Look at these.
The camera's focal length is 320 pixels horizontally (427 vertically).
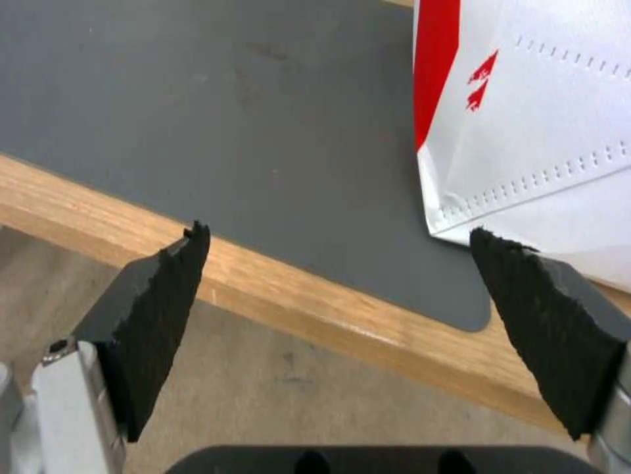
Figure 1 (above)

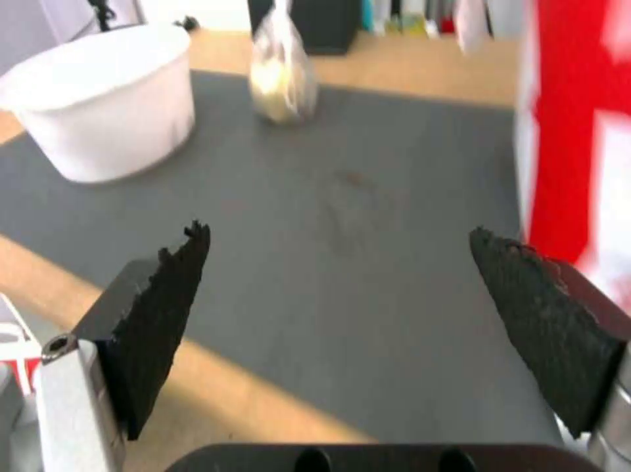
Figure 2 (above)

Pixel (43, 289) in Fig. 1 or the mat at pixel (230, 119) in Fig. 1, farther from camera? Pixel (43, 289) in Fig. 1.
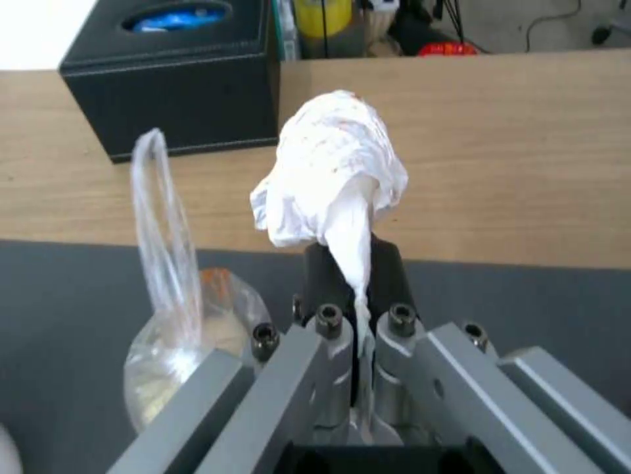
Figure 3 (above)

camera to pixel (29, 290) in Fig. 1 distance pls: 0.974 m.
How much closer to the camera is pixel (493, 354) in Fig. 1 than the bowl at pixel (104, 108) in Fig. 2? 0.160 m.
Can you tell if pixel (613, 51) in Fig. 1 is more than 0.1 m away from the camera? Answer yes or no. Yes.
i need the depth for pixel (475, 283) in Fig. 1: 0.207 m.
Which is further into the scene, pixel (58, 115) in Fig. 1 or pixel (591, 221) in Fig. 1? Pixel (58, 115) in Fig. 1.
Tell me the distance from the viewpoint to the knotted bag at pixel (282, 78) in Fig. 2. 0.398 m.
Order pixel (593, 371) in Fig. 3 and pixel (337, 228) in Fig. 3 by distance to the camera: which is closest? Pixel (337, 228) in Fig. 3.
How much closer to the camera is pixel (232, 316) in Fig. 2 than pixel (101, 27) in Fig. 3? 0.070 m.
